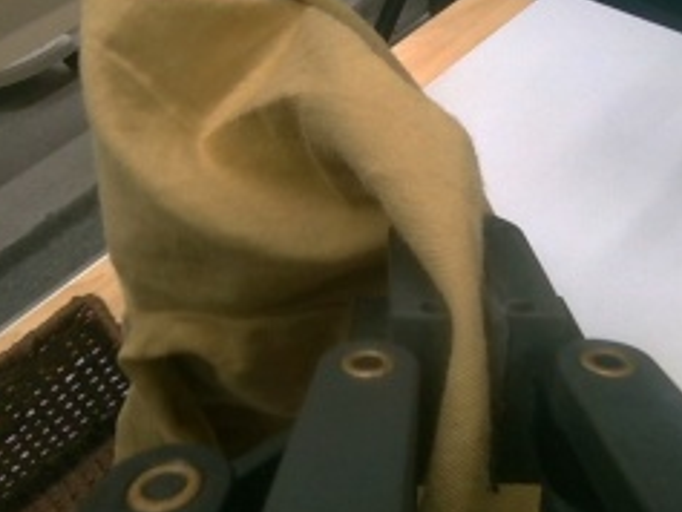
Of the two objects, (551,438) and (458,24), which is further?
(458,24)

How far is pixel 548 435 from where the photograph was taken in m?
0.077

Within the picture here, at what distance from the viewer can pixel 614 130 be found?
1.838 feet

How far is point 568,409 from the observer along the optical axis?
6.9 centimetres

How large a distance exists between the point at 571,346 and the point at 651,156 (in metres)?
0.532

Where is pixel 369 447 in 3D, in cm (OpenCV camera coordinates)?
(0.3, 1.8, 6.1)

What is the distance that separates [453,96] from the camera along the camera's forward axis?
2.052 feet

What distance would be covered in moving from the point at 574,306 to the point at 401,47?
0.390m

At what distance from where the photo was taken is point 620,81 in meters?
0.596

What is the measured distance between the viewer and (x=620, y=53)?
620 mm

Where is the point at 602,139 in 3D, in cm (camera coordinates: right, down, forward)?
(24.2, -10.8, 55.7)

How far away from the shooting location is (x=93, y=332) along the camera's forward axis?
1.355ft

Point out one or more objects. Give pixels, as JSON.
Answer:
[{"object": "cloth", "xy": [263, 197]}]

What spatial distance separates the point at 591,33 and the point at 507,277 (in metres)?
0.657

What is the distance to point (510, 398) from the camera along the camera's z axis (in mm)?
82

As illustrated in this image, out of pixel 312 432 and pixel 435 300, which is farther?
pixel 435 300

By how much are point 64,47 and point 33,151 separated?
329 millimetres

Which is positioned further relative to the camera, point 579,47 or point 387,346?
point 579,47
